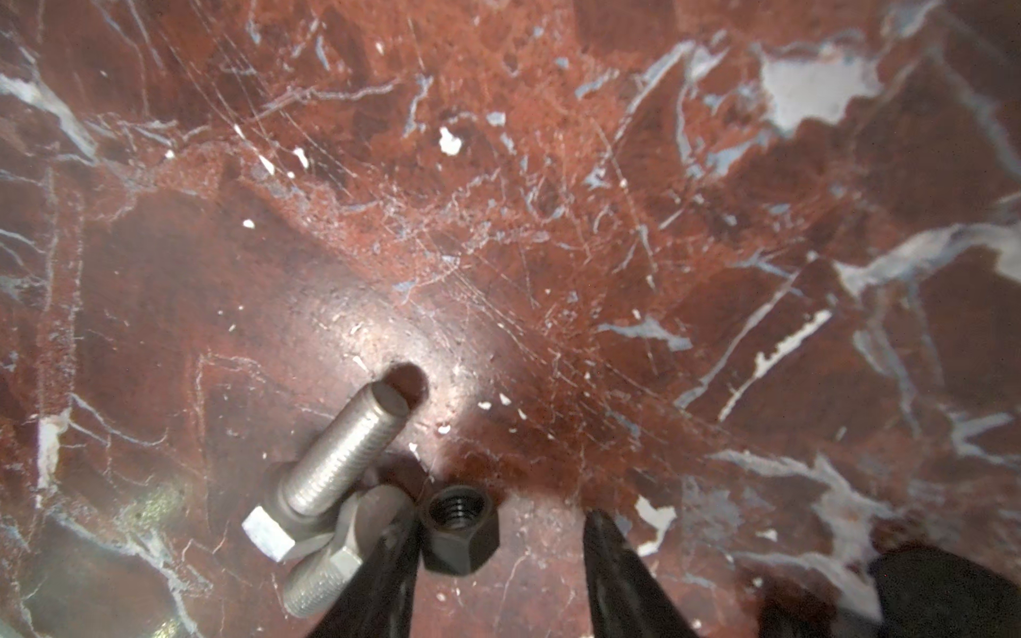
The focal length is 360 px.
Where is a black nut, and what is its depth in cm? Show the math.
Pixel: (458, 532)
Edges: (424, 533), (498, 527)
Apparent span = sqrt((498 - 424)^2 + (533 - 527)^2) = 74 px
Physical span ≈ 1.8 cm
Depth = focal length * physical span / apparent span = 360 * 1.8 / 74 = 8.8 cm
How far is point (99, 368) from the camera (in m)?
0.13
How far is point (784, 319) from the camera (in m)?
0.08
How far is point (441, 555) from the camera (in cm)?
8.7
